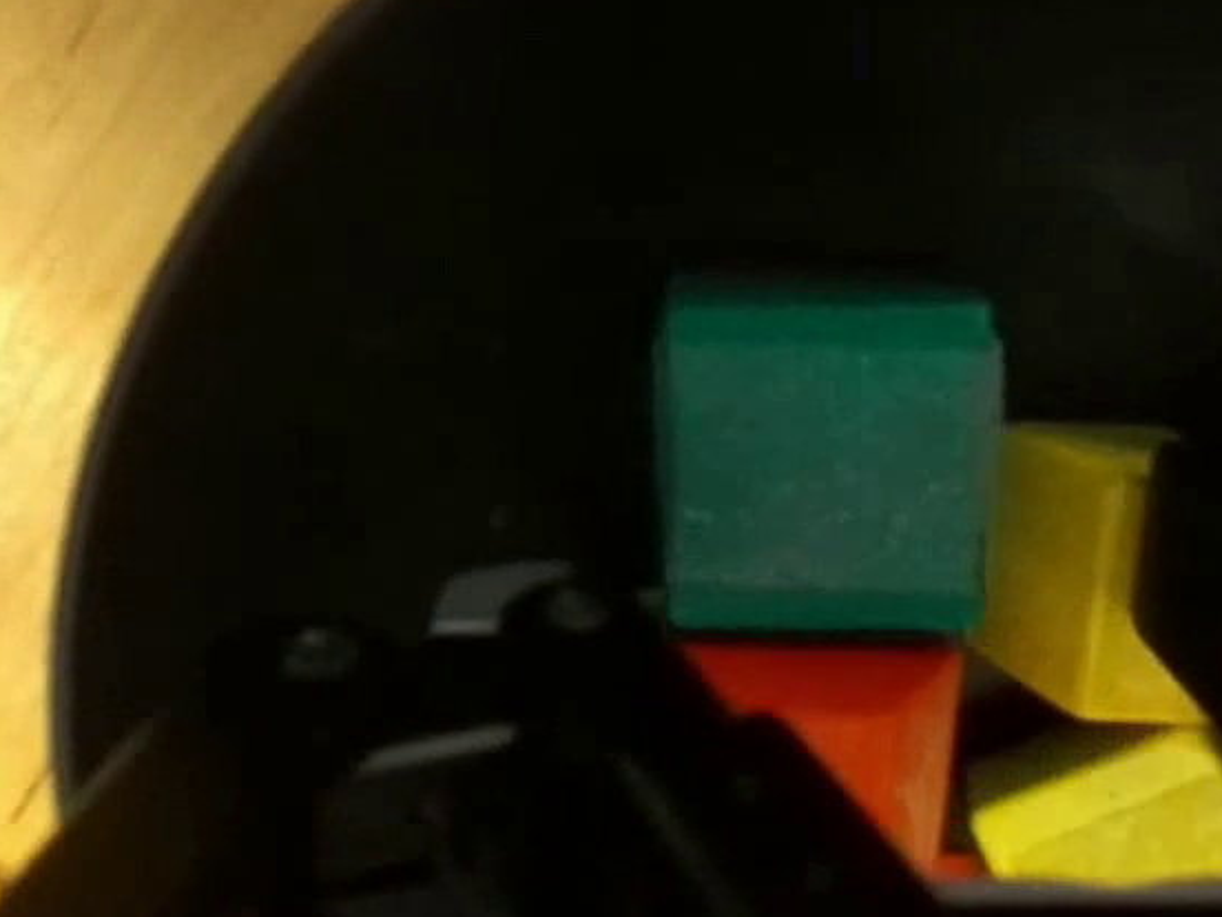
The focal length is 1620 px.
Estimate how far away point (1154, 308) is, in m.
0.179
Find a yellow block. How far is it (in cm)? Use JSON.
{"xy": [1107, 805], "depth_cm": 17.3}
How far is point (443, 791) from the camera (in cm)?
11.5
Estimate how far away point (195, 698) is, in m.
0.112
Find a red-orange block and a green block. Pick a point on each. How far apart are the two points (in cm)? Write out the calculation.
Red-orange block: pixel (862, 698), depth ≈ 15.9 cm
Green block: pixel (833, 384), depth ≈ 15.8 cm
Difference in the image plane ≈ 3.1 cm
Depth difference = 15.9 − 15.8 = 0.1 cm
Straight-line distance = √(difference in the image plane² + depth difference²) = √(3.1² + 0.1²) = 3.1 cm
